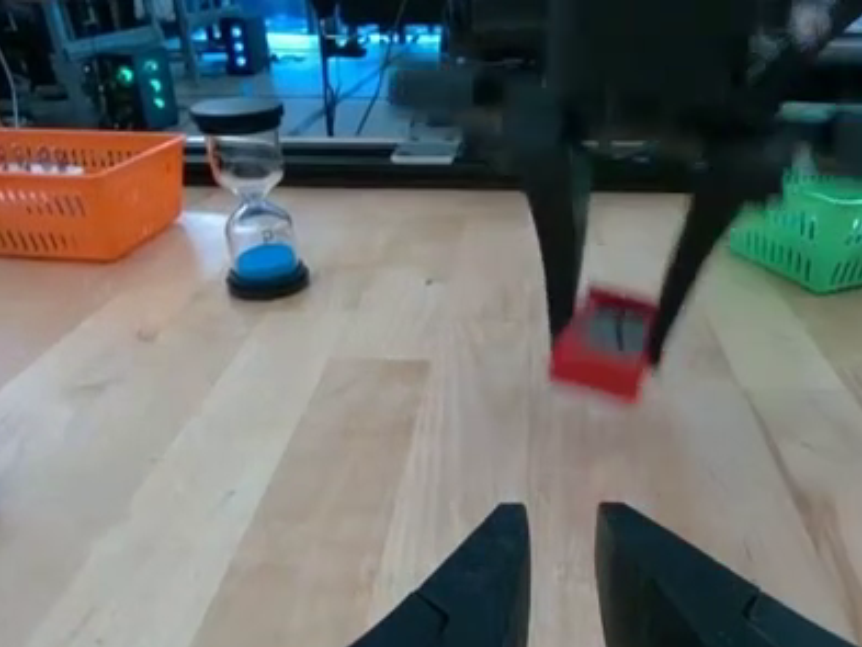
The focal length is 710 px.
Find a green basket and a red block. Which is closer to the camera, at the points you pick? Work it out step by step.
Green basket: pixel (847, 233), depth ≈ 37.2 cm
Red block: pixel (599, 347), depth ≈ 25.3 cm
Depths: 25.3 < 37.2
Closer to the camera: red block
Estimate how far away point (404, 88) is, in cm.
24.0
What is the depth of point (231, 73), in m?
4.614
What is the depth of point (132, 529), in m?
0.236
